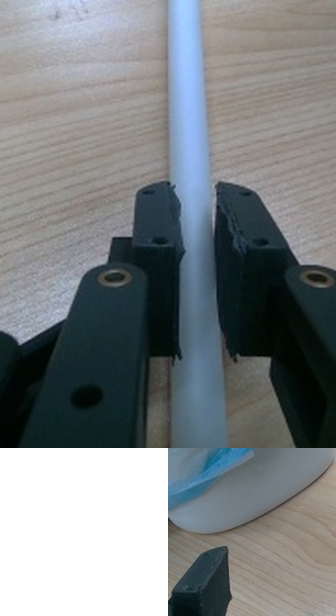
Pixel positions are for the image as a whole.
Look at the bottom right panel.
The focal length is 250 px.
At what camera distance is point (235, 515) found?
0.617ft

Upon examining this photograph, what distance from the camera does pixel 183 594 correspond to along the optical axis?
0.07 m

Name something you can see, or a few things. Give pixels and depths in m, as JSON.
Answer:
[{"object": "thin bag", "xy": [176, 454], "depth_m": 0.142}]

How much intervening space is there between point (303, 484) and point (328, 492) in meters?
0.02

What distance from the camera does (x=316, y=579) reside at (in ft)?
0.49

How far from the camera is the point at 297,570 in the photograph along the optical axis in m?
0.16

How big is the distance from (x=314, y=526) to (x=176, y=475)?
99 mm

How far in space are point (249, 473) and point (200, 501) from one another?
0.04 metres

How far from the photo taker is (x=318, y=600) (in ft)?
0.46

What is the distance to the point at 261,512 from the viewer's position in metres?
0.20

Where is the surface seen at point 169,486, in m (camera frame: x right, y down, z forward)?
(-0.050, -0.027, 0.157)

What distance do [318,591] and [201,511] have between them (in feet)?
0.32

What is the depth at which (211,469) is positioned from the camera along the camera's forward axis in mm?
148

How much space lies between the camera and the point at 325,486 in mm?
209

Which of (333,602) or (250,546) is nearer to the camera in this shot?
(333,602)

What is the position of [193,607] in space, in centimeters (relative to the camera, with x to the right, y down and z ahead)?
(-1.6, 2.1, 6.8)

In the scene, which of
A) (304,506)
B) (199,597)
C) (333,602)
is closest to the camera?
(199,597)

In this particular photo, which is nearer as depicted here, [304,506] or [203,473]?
[203,473]
